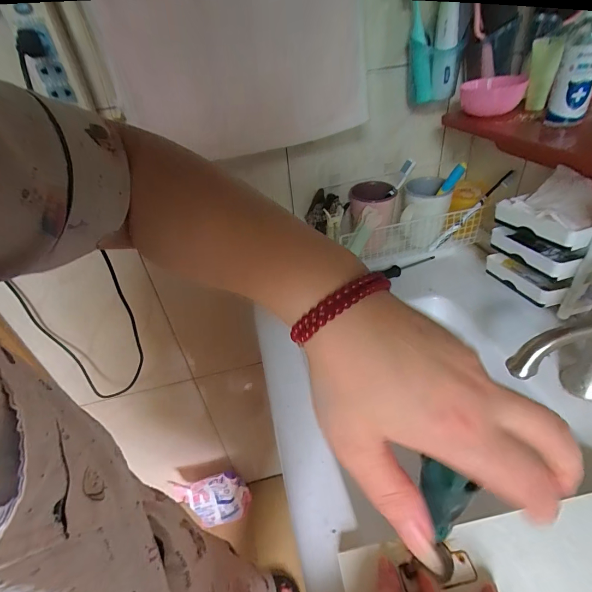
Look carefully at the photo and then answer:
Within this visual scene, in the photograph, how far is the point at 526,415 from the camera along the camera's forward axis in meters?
0.148

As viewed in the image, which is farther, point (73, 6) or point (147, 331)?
point (147, 331)

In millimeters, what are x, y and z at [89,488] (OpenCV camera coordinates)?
(-108, 101, 178)

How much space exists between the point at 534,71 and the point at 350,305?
0.487m

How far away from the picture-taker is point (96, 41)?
484 millimetres

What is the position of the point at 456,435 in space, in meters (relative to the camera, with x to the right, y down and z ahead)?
(0.067, 0.058, 0.141)

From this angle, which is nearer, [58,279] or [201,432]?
[58,279]

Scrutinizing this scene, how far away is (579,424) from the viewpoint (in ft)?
1.359

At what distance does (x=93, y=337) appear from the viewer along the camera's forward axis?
0.735 m

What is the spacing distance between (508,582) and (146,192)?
0.421m

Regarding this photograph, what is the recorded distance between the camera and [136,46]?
1.251ft

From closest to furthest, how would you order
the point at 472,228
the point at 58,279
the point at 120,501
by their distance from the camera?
the point at 120,501
the point at 472,228
the point at 58,279

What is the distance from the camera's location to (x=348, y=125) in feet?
1.550

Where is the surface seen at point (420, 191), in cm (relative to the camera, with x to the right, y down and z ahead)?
(21.2, -17.8, 57.6)

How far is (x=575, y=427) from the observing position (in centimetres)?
41.3

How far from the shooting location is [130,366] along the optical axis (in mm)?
776

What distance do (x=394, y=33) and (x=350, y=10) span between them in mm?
156

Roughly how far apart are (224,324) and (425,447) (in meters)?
0.644

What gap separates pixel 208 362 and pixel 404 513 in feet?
2.360

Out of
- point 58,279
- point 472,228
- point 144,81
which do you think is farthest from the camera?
point 58,279

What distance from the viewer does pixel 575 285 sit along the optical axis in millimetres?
448

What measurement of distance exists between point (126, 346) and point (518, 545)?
2.416 ft

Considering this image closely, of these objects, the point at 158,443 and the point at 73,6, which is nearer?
the point at 73,6
